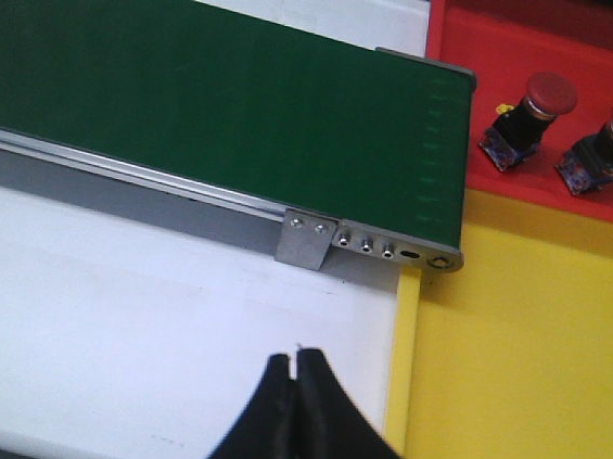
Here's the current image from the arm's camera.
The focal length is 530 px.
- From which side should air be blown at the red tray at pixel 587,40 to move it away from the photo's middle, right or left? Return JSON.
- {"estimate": "left"}
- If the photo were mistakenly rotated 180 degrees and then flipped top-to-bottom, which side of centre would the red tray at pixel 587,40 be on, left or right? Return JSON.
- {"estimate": "left"}
